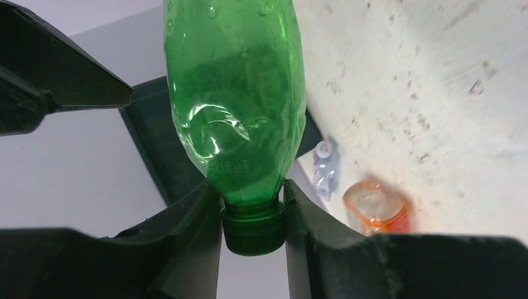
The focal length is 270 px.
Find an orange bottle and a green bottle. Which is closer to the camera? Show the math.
Orange bottle: at (378, 205), depth ≈ 43.0 cm
Green bottle: at (233, 51), depth ≈ 9.4 cm
Compare the depths: 9.4 < 43.0
Closer to the camera: green bottle
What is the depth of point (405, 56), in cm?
31.1
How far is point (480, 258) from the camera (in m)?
0.031
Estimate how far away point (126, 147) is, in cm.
74.3
